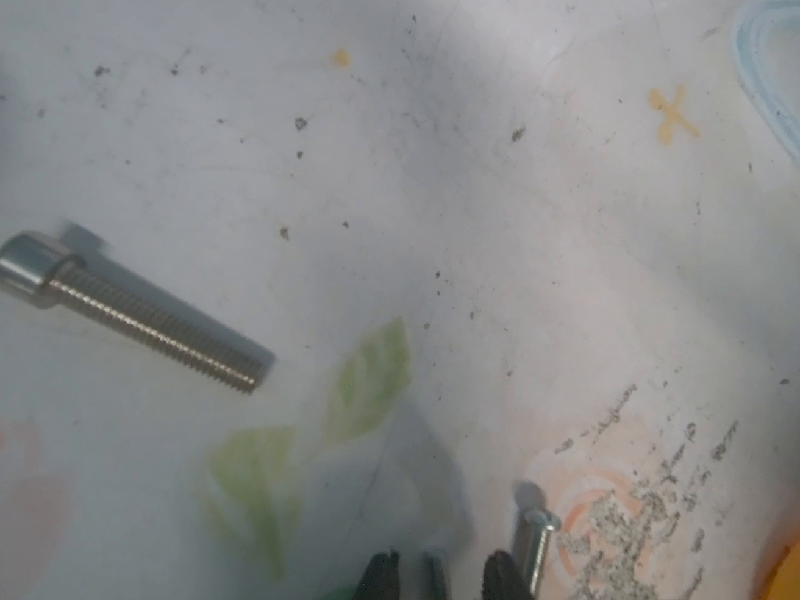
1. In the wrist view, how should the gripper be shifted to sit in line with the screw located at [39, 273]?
2.8 in to the left, 2.5 in up
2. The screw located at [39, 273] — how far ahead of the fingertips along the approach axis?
0.3 in
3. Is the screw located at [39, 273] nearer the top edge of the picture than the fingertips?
yes
